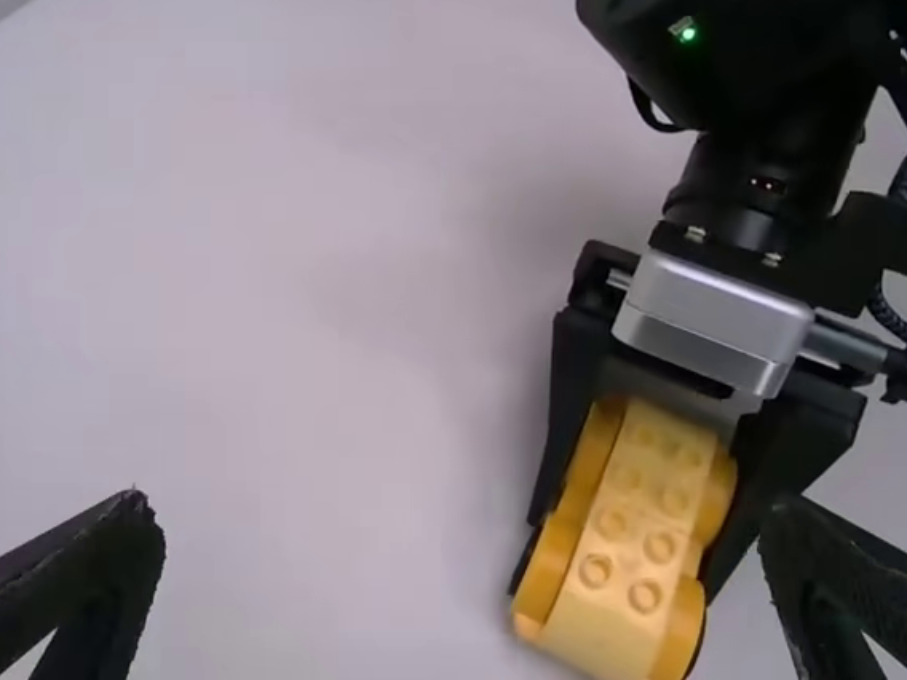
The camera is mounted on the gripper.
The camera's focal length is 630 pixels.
The yellow block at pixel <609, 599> — how much sideways and how much up or down to line up (inches)? Leave out the unit. Use signs: + is right and up.
Answer:
+1.9, -3.8
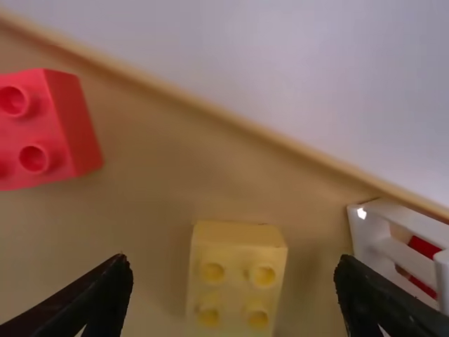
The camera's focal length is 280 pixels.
The pale yellow block at pixel <237, 259> — how much sideways and how much up or down to line up (inches)? Leave out the unit. Count right and up as positive.
Answer:
+0.1, +0.2
